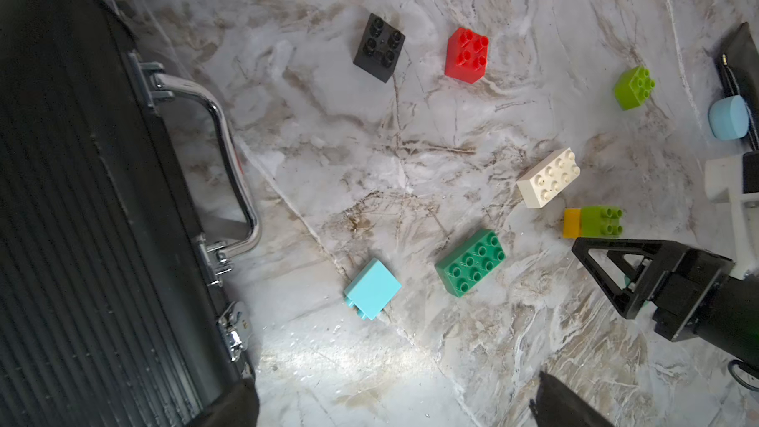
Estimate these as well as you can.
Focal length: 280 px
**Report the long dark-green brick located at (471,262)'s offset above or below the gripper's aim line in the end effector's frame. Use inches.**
down 2.1 inches

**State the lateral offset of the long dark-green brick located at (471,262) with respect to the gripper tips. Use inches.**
right 2.7 inches

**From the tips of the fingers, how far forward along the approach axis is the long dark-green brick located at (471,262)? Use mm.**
approx. 159 millimeters

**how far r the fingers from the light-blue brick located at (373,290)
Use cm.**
approx. 14.3 centimeters

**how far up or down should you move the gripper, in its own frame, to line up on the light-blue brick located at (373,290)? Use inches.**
down 2.4 inches

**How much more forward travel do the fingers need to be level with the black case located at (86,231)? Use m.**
approx. 0.058 meters

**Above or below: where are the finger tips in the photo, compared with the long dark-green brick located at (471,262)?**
below

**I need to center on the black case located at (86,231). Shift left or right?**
left

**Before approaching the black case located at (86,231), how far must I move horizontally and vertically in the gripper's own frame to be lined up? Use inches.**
left 5.8 inches / up 1.1 inches

